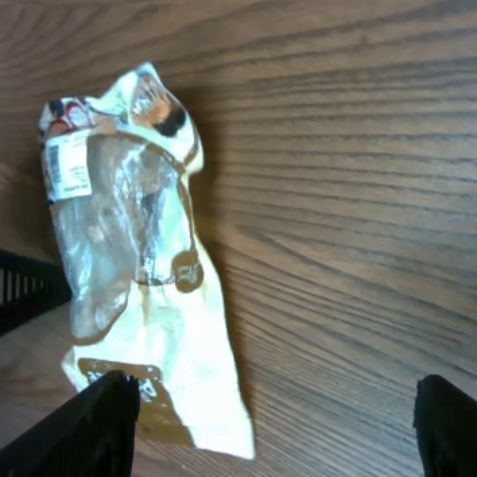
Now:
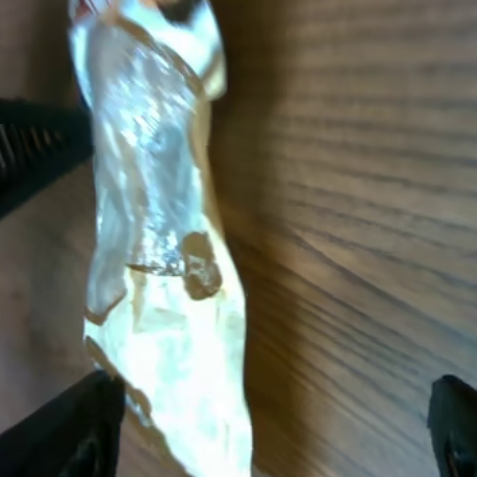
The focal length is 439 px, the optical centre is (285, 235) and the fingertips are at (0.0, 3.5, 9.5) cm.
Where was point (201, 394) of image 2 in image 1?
[199, 359]
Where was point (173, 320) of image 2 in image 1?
[171, 311]
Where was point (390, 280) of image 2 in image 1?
[330, 258]
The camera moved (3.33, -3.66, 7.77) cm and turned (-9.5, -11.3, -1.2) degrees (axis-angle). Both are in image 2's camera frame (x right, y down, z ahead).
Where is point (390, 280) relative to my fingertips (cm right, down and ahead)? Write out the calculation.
Same point in image 1: (330, 258)
Lens distortion: small
Corrected for the turn = (330, 258) rotated by (9.5, 11.3, 1.2) degrees = (421, 186)
Disparity in y = 186 - 280 = -94 px
Pixels from centre = 186 - 235 = -49 px
Depth = (focal length × move down - pixels from centre × move ahead) / disparity = (439 × (-3.66) - (-49) × 7.77) / (-94) = (-1606.74 - (-380.73)) / (-94) = -1226.01 / (-94) = 13.0 cm
Right of the camera = (x - centre x) × depth / focal length = (390 - 285) × 13.0 / 439 = 3.1 cm
Down from the camera = (y - centre y) × depth / focal length = (280 - 235) × 13.0 / 439 = 1.3 cm
From the fingertips = (right, down, depth) - fingertips = (3.1, 1.3, 13.0) - (0.0, 3.5, 9.5) = (3.1, -2.2, 3.5) cm
Between the fingers? no
